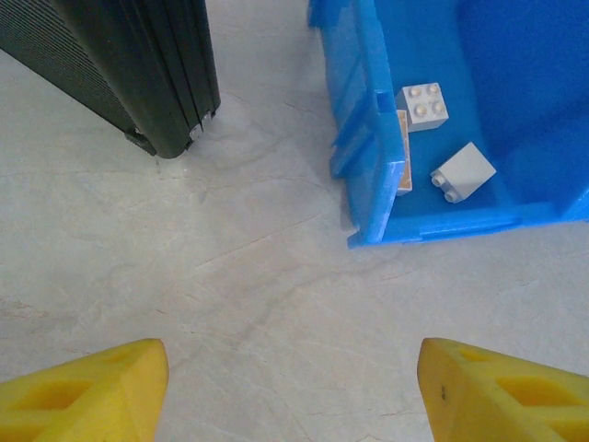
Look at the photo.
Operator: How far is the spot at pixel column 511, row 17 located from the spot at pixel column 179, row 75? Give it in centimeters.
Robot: About 24.7 centimetres.
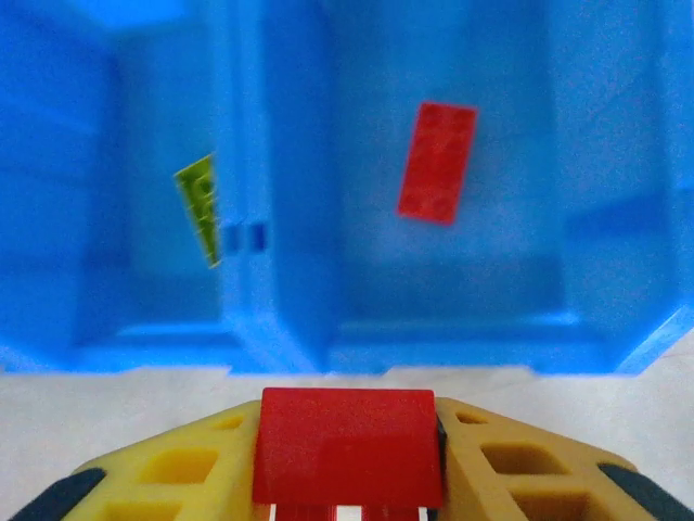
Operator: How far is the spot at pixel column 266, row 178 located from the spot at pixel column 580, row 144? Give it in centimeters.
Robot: About 15.2 centimetres.
